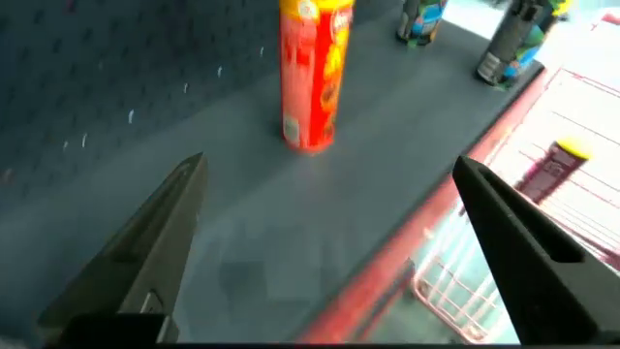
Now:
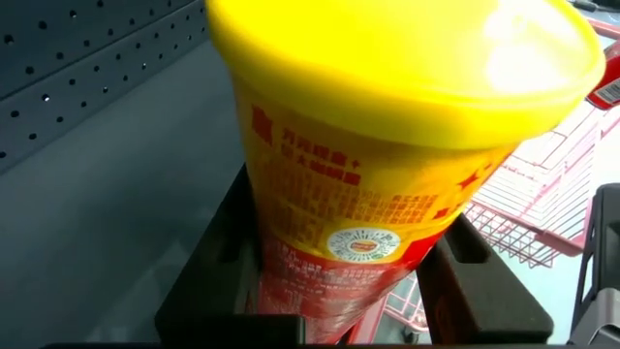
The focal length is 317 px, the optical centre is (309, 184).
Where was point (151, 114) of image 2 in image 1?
hidden
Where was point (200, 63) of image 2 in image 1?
hidden
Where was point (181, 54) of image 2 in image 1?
hidden
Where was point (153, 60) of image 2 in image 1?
hidden
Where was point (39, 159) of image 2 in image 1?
[226, 107]
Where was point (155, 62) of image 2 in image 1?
hidden
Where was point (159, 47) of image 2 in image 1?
hidden
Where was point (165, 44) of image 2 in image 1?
hidden
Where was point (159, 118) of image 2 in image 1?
hidden
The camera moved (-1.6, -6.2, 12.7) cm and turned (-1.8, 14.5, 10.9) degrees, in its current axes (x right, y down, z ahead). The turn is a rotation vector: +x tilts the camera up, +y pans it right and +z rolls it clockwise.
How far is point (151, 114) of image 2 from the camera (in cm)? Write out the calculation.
Same point in image 1: hidden, so can't triangulate
Estimated depth ≈ 30.1 cm
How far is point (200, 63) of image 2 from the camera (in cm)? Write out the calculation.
Same point in image 1: hidden, so can't triangulate
Estimated depth ≈ 35.9 cm
